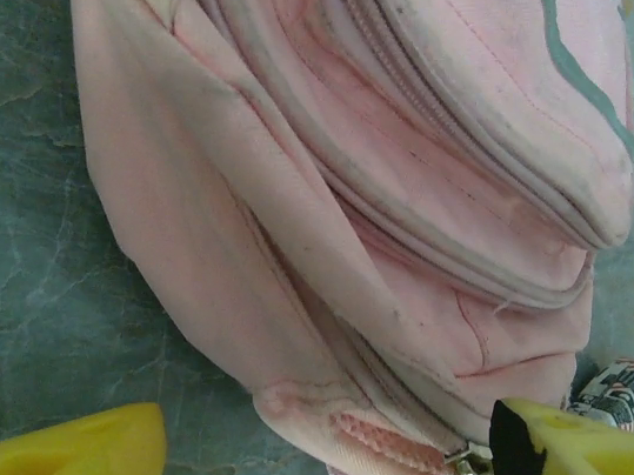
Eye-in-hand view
1. How far into the scene is the point at <374, 413>, counting from the camera? In inches, please.
4.6in
2. Find the distance between the point at <507, 268> and the camera. In inches, please.
5.8in
3. Need to know if the point at <319, 462> is further from the camera than the point at <304, 166>. Write 1 for yes and 0 for no.
1
4. Which one is deeper in the image, the point at <324, 422> or the point at <208, 448>?
the point at <208, 448>
5. How far does the point at <507, 268> sit from the point at <208, 448>? In inches, please.
4.5in
